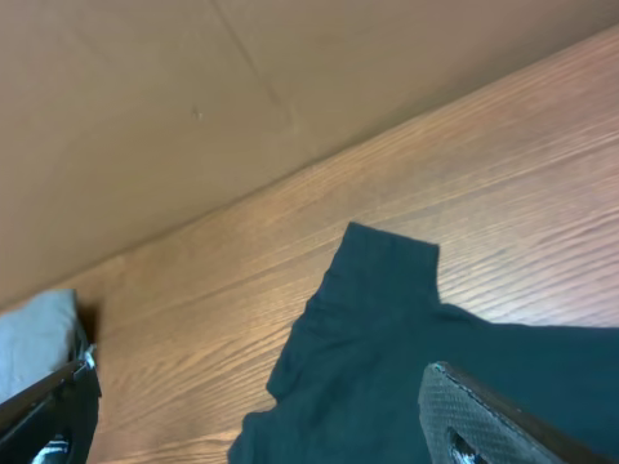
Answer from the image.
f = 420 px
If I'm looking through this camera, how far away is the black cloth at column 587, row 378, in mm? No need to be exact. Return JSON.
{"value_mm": 379}

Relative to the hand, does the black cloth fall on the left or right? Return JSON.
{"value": "right"}

